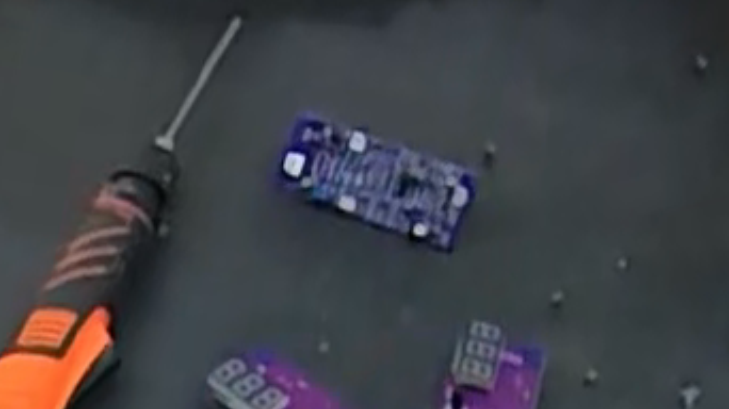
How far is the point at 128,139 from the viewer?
84.9cm

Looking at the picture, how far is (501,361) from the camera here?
75.2 centimetres

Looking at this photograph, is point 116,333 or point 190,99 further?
point 190,99

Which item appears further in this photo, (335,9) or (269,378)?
(335,9)

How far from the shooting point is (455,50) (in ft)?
3.07

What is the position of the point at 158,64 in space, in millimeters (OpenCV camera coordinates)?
(-123, -83, 869)

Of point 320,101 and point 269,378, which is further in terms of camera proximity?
point 320,101

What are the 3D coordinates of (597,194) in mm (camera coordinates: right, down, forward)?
(133, -5, 840)

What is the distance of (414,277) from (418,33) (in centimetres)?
22.7

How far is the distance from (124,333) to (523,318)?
8.29 inches

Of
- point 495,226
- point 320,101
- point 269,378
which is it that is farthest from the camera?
point 320,101

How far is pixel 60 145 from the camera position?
2.841 feet

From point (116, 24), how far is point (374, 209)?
0.687ft

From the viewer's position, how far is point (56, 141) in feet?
2.86

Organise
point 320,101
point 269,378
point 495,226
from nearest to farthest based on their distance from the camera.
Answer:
point 269,378 → point 495,226 → point 320,101

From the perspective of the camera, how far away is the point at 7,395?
2.251ft

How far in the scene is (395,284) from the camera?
80.7 centimetres

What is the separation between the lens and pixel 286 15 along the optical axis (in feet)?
3.08

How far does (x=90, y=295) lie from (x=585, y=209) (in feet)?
0.93

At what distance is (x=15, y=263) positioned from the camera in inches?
29.97

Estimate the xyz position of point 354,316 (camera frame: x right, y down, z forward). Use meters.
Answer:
(-0.005, 0.061, 0.792)

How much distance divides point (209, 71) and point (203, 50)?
0.52 inches

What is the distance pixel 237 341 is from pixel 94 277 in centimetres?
8.3
